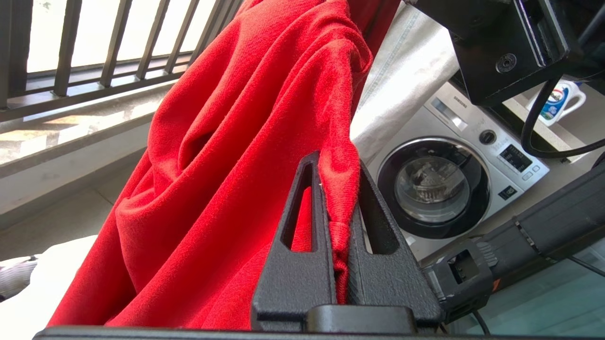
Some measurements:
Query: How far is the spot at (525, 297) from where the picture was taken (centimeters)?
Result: It's roughly 133.8cm from the lens.
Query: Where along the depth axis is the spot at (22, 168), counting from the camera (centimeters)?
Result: It's 68.4cm away.
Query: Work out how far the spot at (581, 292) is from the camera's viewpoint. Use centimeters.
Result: 117.9cm from the camera.
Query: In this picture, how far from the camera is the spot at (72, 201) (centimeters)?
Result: Roughly 93.5cm from the viewpoint.
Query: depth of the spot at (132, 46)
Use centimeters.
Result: Somewhere near 92.3cm.
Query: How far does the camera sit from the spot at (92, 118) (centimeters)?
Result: About 83.7cm.
